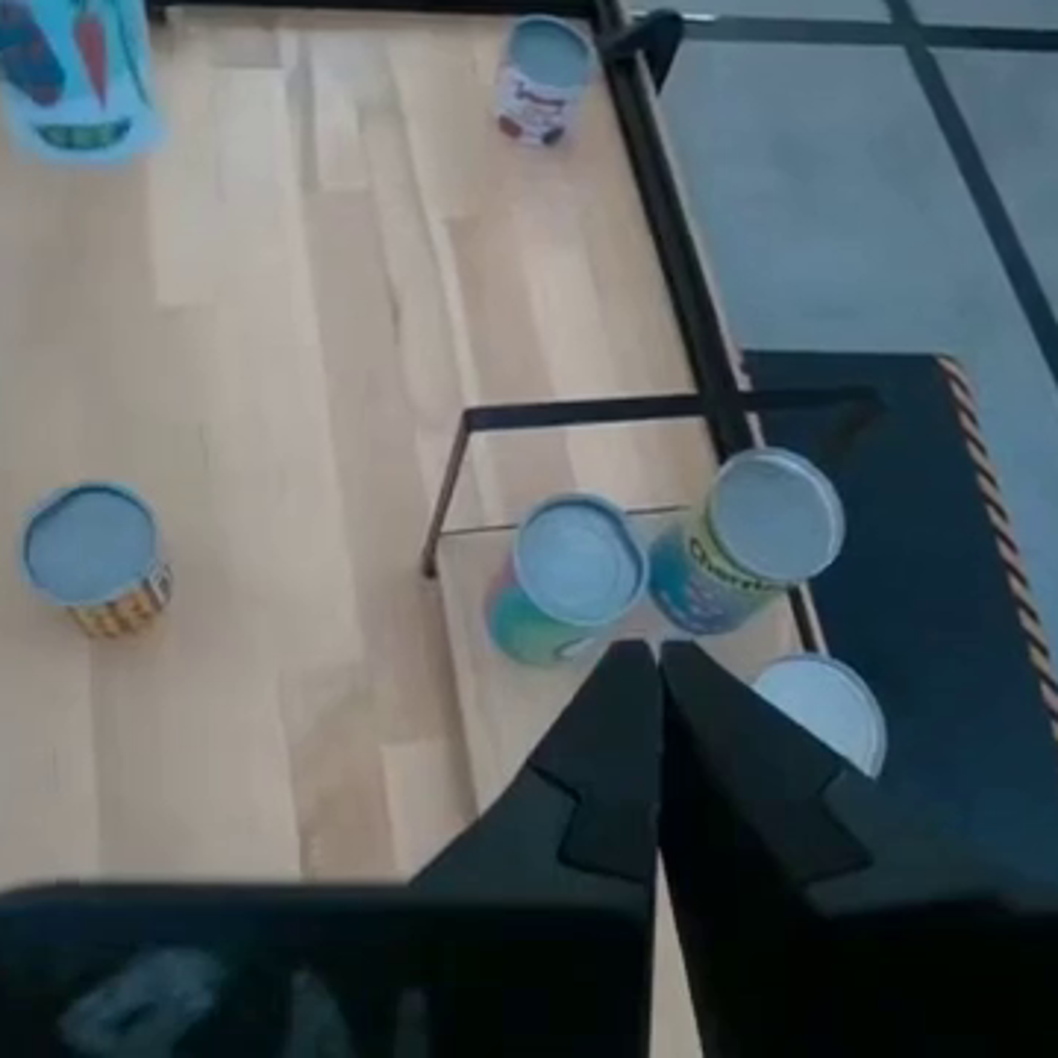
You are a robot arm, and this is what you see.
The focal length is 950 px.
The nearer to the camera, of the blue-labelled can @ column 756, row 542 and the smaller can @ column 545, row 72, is the blue-labelled can.
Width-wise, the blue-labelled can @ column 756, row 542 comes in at 0.055 meters.
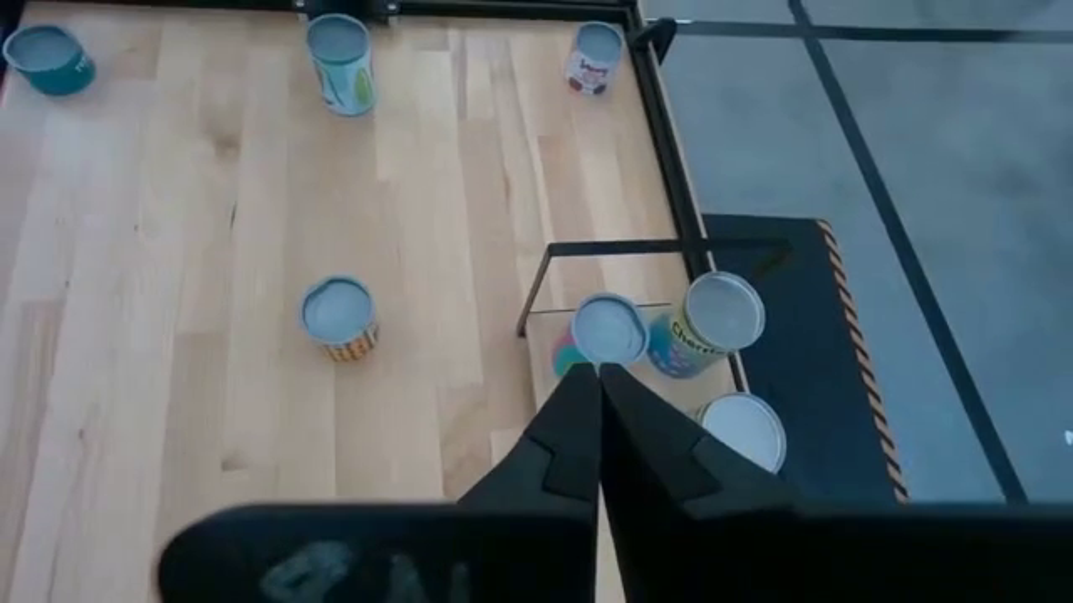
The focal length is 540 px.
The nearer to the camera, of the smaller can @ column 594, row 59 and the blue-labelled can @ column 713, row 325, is the blue-labelled can.
